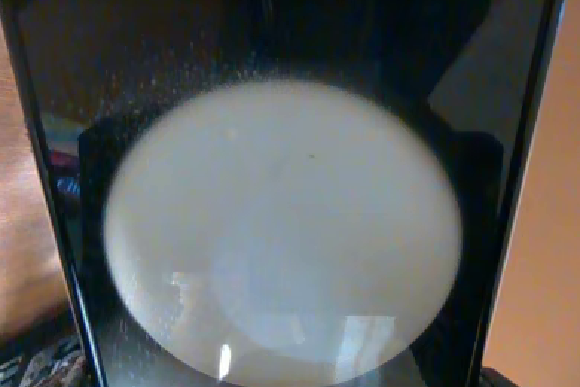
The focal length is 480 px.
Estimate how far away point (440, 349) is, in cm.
8.8
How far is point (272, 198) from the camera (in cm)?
7.5
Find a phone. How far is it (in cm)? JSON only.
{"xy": [280, 97], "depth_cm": 6.9}
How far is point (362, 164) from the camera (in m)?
0.073
